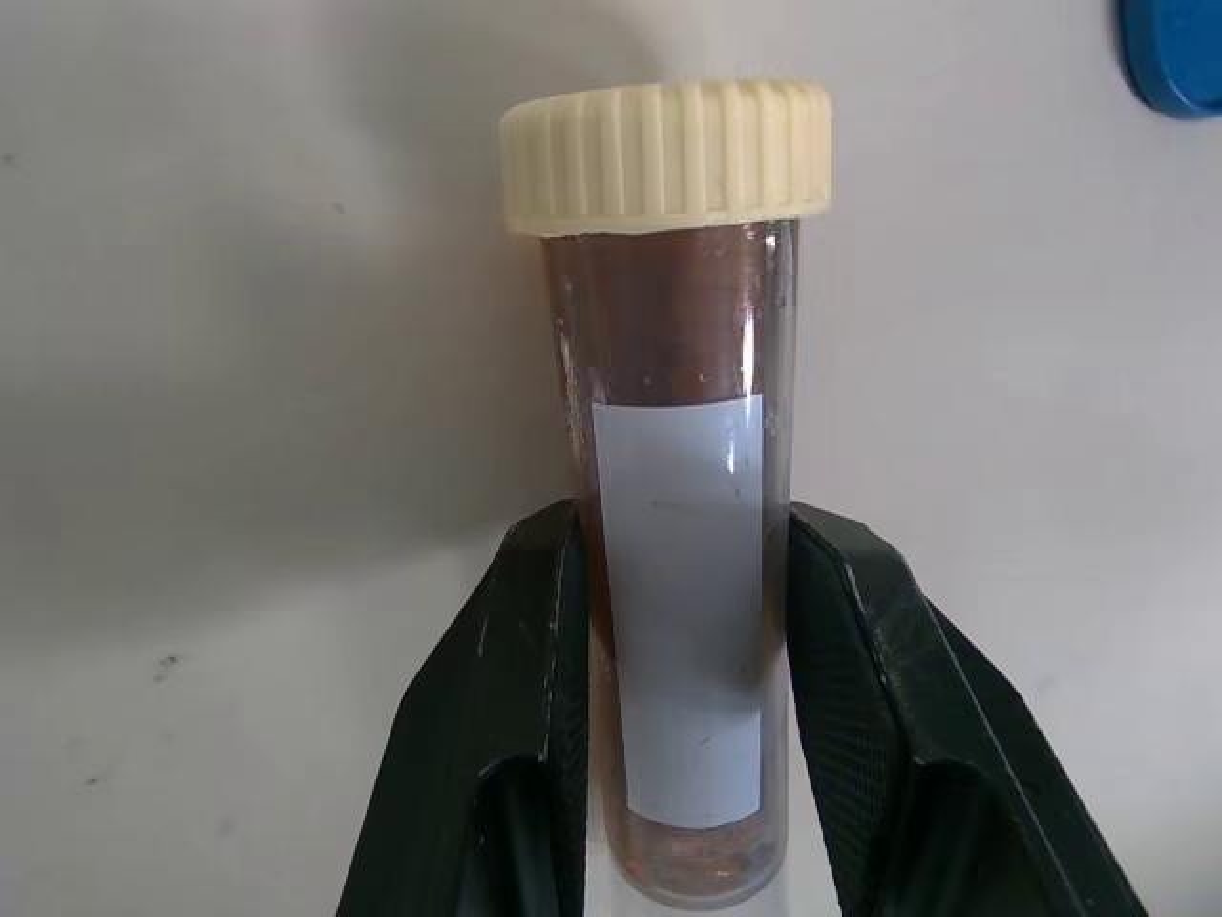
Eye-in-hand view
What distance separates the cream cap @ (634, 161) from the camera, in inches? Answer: Estimated at 2.6 in.
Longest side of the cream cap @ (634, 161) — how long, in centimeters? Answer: It comes to about 3.2 cm.
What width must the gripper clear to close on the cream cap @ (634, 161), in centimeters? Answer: About 1.2 cm.
